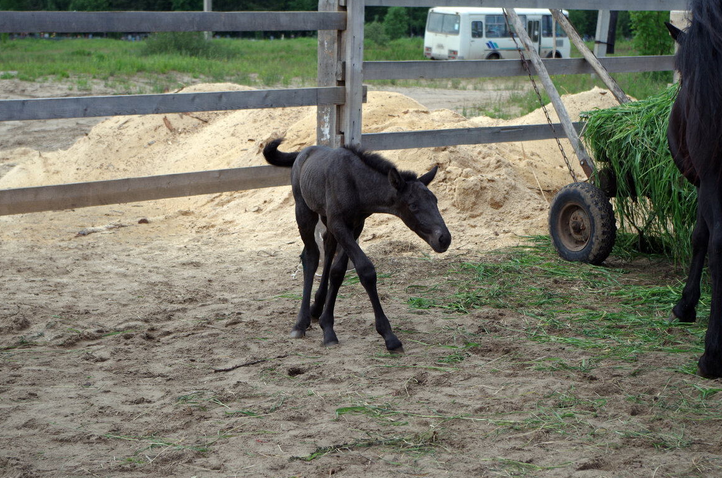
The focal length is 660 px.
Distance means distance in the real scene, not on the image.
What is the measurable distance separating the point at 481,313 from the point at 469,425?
173cm

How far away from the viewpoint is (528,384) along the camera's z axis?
3.56 meters

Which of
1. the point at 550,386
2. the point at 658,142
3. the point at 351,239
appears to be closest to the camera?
the point at 550,386

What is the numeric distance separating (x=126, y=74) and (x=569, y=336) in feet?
46.4

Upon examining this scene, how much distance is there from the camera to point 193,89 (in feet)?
34.7

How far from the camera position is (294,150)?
8445 mm

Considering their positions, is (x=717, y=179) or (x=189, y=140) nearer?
(x=717, y=179)

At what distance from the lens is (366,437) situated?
9.83ft

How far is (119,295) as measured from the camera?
17.1 ft

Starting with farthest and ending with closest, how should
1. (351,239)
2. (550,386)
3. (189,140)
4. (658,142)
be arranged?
(189,140), (658,142), (351,239), (550,386)

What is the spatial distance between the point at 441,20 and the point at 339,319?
24837 millimetres

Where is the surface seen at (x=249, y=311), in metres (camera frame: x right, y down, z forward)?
(-0.82, 0.54, 4.91)

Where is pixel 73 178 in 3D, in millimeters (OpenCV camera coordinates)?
(-4122, -870, 9508)

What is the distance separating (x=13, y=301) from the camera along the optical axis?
4974 millimetres

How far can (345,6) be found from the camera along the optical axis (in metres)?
5.54

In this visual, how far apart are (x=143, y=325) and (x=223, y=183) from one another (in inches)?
58.9

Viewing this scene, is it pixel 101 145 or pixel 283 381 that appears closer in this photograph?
pixel 283 381

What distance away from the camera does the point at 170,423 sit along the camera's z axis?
123 inches

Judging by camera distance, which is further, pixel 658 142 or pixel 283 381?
pixel 658 142

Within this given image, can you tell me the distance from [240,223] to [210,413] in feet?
15.2

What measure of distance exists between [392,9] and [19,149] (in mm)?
31160

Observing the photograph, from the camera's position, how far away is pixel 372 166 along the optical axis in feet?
13.7

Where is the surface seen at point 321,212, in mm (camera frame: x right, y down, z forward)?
(-256, -172, 4345)
